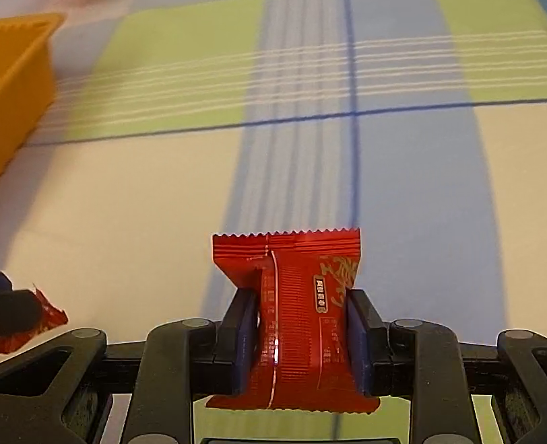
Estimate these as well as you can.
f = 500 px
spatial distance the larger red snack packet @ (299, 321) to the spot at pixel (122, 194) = 8 inches
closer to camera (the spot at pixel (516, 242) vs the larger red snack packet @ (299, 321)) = the larger red snack packet @ (299, 321)
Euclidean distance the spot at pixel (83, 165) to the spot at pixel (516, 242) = 11 inches
